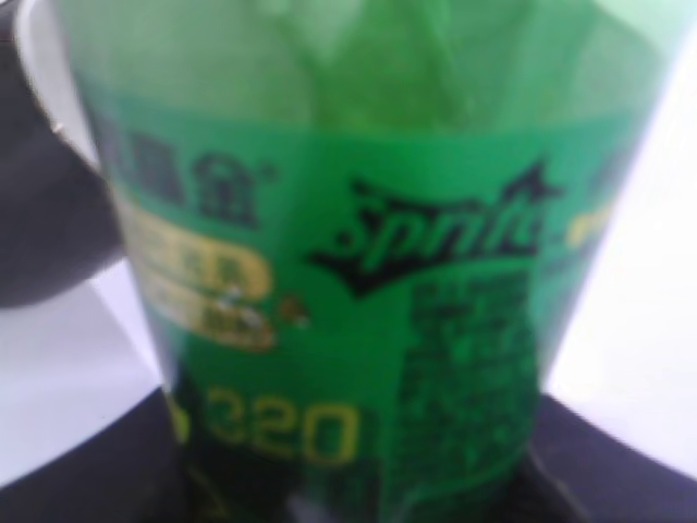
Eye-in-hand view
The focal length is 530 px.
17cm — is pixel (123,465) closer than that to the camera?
Yep.
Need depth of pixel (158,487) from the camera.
Somewhere near 6.1cm.
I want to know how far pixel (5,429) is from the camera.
Depth: 17.0cm.
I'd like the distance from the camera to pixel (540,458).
Close to 6.7cm.
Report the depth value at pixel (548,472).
It's 6.4cm away.
